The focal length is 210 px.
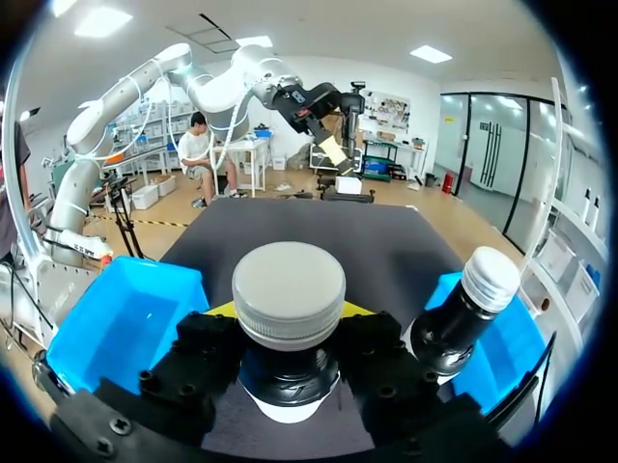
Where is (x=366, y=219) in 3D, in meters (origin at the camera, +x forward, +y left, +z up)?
(0.546, -0.191, 0.018)

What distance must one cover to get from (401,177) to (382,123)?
49.24 inches

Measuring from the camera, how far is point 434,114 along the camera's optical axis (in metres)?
3.451

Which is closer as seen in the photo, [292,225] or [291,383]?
[291,383]

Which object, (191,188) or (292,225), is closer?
(292,225)

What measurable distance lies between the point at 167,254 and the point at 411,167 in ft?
16.125

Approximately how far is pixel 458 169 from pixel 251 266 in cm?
472.2

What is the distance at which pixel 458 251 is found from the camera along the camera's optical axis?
1.725m

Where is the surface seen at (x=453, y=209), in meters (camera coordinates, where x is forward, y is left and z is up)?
(2.676, -2.594, 0.268)

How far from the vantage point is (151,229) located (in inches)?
71.38

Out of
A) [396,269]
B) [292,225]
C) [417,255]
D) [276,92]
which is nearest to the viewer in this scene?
[276,92]

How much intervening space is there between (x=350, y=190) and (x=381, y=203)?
62.1 centimetres

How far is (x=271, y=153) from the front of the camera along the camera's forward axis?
4048mm

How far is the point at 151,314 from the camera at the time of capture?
0.742 ft

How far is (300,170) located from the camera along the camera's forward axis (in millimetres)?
3898

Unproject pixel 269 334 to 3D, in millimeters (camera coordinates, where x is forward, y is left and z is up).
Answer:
(67, 10, -40)

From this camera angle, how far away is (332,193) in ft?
8.038

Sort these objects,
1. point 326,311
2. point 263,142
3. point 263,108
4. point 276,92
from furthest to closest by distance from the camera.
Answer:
point 263,108, point 263,142, point 276,92, point 326,311

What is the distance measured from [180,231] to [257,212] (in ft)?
5.472

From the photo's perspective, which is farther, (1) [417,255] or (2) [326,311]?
(1) [417,255]

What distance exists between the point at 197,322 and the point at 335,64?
4701mm

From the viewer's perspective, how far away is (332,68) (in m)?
3.253

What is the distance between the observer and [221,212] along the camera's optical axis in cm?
53.4
